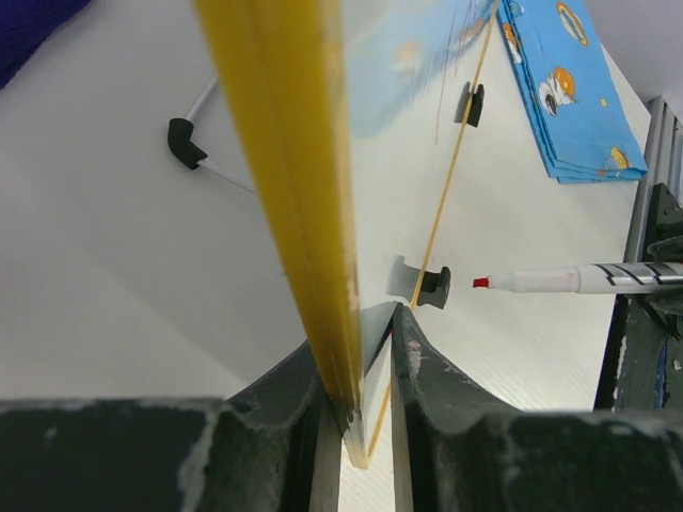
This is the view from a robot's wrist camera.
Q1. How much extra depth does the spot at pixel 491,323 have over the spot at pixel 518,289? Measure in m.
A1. 0.161

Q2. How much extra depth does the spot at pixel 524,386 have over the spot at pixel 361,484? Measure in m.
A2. 0.085

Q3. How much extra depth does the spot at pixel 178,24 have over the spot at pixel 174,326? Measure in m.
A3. 0.046

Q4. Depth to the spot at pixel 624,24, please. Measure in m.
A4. 0.622

